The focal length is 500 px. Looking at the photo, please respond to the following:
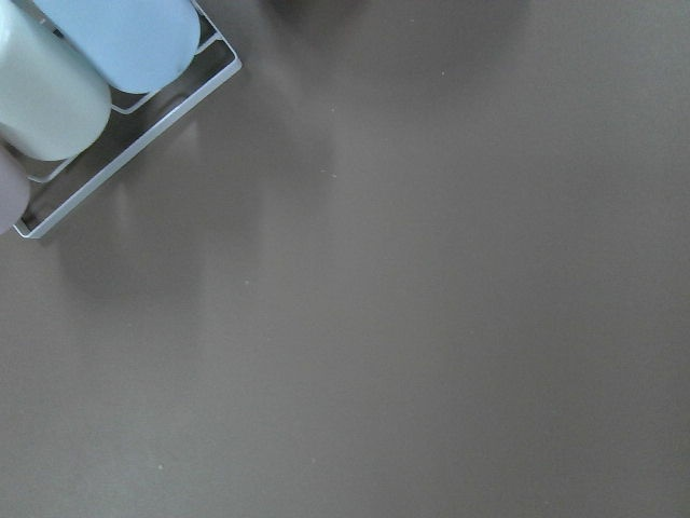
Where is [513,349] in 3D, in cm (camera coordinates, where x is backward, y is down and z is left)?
(-38.9, 6.8, -13.0)

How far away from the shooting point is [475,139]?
0.394 m

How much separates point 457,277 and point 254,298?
16.1 centimetres

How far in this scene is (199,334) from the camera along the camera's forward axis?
0.404 m

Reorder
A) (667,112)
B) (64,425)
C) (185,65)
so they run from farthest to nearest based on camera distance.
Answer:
(64,425) → (667,112) → (185,65)

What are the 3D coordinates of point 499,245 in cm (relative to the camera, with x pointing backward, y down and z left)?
(-39.1, -1.3, -12.0)

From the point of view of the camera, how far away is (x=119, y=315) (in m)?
0.408

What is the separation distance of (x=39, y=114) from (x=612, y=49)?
406mm

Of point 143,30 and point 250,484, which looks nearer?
point 143,30

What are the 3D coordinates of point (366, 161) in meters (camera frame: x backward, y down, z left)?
(-0.399, -0.080, -0.016)

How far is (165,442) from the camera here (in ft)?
1.327

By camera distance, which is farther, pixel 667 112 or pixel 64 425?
pixel 64 425

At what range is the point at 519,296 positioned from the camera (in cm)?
39.0

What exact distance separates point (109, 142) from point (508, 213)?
325 mm

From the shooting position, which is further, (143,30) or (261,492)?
(261,492)

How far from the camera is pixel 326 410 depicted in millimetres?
397

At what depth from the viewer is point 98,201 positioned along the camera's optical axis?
41.1cm

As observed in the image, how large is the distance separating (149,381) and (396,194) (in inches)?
9.81

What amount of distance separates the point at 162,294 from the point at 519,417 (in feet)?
0.980

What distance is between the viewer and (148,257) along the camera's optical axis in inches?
16.06

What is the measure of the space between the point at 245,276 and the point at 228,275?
1.4 centimetres

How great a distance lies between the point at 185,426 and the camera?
40.4 centimetres

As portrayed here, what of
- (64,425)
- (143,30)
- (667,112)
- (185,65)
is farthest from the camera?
(64,425)
